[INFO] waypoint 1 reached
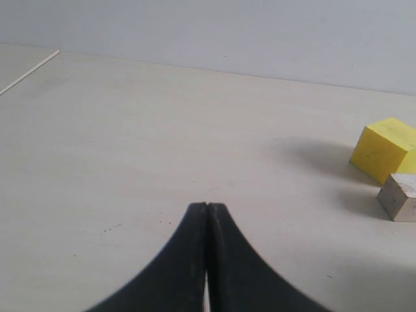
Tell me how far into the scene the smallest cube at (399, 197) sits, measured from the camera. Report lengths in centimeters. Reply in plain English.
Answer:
Approximately 35.3 centimetres.
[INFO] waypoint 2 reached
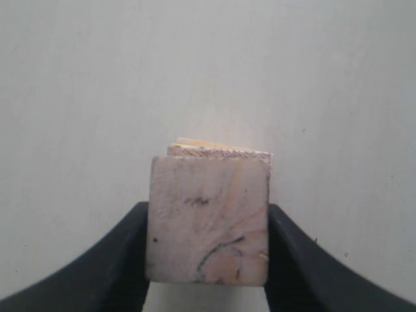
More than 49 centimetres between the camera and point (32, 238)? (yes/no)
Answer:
No
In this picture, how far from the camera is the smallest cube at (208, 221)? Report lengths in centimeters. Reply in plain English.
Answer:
Its depth is about 10.0 centimetres.
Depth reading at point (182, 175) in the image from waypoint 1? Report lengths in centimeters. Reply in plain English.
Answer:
That's 39.6 centimetres.
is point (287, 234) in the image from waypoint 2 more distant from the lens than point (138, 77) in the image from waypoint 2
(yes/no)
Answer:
No
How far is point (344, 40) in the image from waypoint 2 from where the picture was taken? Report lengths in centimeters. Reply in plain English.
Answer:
Its depth is about 35.0 centimetres.
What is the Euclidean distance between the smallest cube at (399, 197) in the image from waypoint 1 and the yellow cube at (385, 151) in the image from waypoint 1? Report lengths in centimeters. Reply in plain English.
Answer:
Around 6.6 centimetres.
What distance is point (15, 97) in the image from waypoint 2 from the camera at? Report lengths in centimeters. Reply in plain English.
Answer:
It's roughly 35.2 centimetres from the lens.
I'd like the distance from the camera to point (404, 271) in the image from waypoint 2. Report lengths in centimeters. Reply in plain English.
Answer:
I'd estimate 31.5 centimetres.
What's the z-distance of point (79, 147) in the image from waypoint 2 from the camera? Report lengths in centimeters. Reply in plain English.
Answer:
Looks like 34.3 centimetres.
